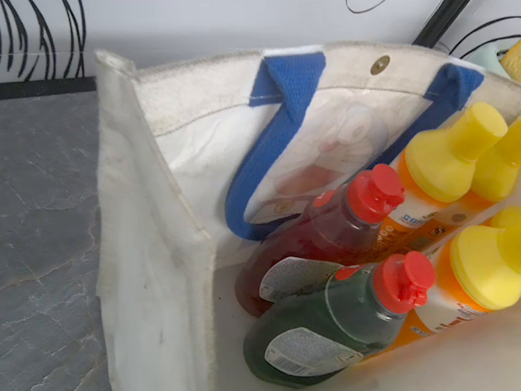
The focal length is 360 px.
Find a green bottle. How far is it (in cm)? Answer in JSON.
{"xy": [323, 329], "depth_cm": 24.0}
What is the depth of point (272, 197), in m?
0.299
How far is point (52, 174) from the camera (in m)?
0.337
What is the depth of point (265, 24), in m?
0.508
